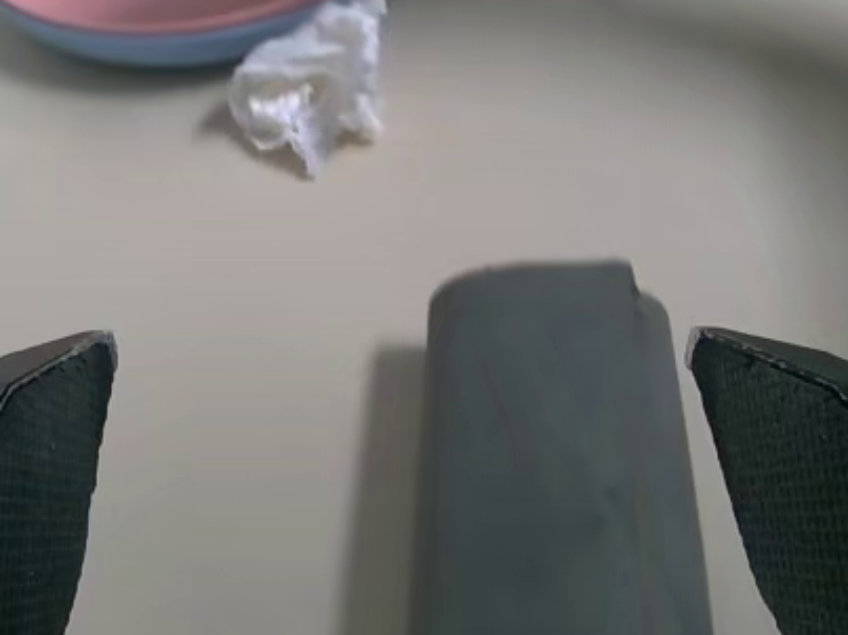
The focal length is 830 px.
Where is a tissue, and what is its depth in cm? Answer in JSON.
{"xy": [306, 93], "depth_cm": 29.8}
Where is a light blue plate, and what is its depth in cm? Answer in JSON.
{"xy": [230, 43], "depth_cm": 31.8}
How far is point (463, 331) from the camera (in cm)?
20.1
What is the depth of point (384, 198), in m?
0.278
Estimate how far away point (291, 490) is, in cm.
21.0
